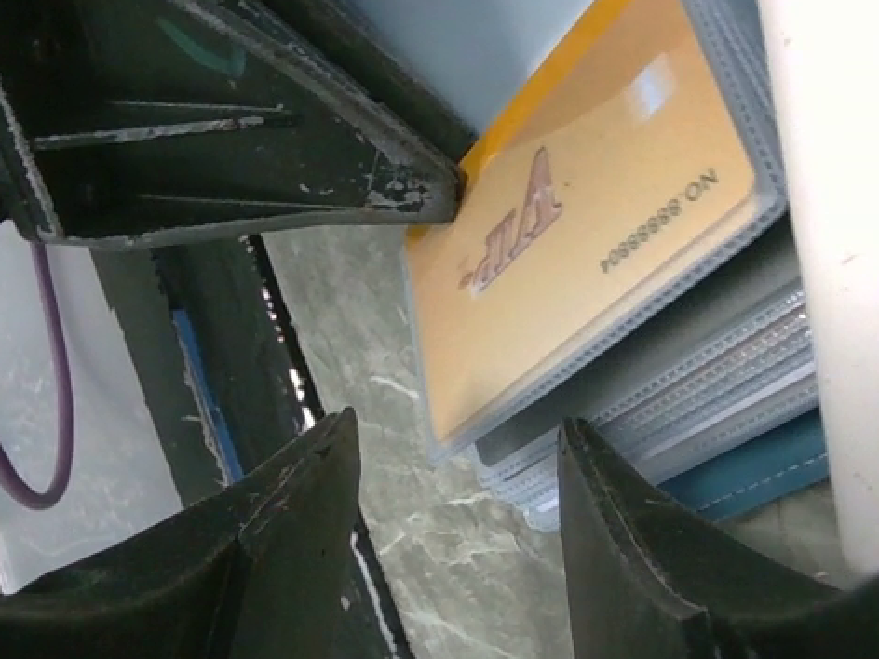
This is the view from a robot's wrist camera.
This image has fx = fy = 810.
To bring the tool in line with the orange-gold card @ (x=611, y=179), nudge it right.
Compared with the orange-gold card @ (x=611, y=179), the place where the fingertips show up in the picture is lower.
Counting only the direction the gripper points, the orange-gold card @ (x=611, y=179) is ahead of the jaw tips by 0.9 inches.
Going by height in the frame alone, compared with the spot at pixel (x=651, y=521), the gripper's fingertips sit higher.
